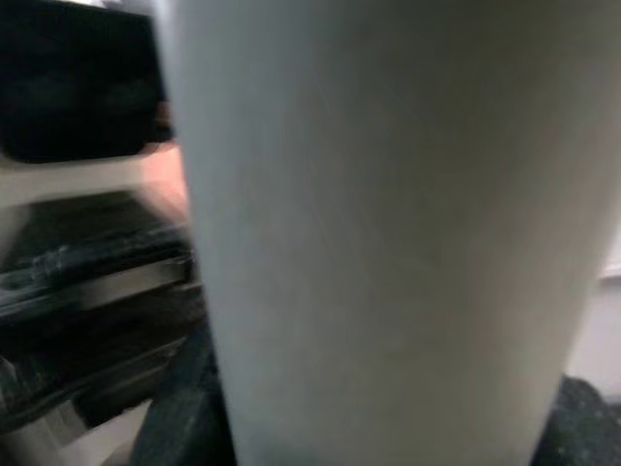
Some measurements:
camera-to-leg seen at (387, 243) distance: 4 cm.
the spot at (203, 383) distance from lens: 7 cm.
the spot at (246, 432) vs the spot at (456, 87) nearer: The spot at (456, 87).
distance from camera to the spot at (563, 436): 6 cm.
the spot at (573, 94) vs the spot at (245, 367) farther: The spot at (245, 367).
